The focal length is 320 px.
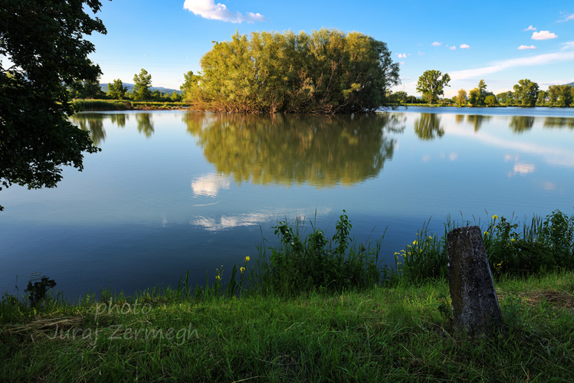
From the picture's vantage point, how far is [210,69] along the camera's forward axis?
63219mm

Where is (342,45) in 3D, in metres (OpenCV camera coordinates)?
(9.43, -24.62, 54.19)

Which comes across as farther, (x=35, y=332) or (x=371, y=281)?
(x=371, y=281)

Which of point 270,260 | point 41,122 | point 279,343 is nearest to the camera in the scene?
point 279,343

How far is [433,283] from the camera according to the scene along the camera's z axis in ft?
15.0

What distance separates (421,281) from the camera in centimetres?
463

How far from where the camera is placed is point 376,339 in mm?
2740

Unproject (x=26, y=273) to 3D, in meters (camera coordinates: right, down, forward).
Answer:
(-3.99, 1.26, 4.93)

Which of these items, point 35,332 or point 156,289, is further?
point 156,289

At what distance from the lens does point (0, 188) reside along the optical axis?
4.32 m

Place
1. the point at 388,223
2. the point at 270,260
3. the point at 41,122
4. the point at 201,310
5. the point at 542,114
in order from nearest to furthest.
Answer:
the point at 201,310
the point at 41,122
the point at 270,260
the point at 388,223
the point at 542,114

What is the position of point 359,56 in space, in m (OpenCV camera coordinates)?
(11.95, -22.44, 53.31)

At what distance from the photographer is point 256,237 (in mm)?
6352

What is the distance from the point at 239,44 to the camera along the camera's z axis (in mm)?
53219

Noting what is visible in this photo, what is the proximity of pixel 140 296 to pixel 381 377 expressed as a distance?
2.98 meters

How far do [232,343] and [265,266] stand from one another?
7.12 ft

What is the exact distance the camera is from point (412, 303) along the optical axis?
3.49m

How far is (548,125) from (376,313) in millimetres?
45090

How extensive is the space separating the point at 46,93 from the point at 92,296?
2.77 metres

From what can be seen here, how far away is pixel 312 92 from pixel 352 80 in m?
7.58

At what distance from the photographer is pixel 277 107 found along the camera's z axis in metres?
55.5

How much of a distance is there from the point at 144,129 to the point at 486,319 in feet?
105

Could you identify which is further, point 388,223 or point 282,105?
point 282,105
